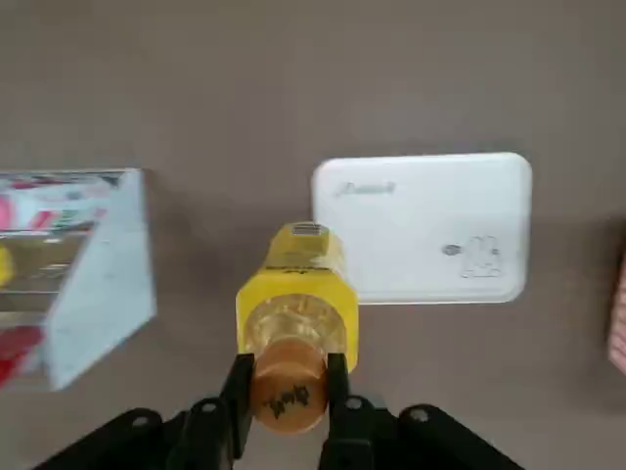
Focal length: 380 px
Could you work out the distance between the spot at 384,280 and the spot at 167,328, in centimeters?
roughly 36.1 cm
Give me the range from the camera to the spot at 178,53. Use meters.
I'd estimate 0.539 m.
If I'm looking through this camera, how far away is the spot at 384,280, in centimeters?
Estimated at 57.8 cm.
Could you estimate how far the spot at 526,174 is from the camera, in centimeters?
That's 53.3 cm.
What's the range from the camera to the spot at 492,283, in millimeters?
It's 567 mm away.
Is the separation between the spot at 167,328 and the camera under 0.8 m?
yes
